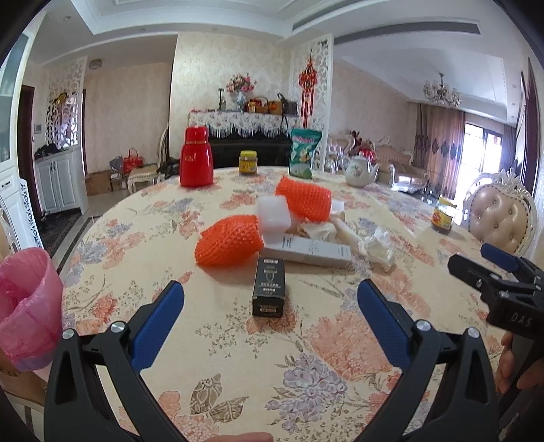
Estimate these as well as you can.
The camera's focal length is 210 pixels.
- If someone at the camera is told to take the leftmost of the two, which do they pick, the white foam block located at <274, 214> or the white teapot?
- the white foam block
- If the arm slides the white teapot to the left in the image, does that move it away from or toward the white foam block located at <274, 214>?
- toward
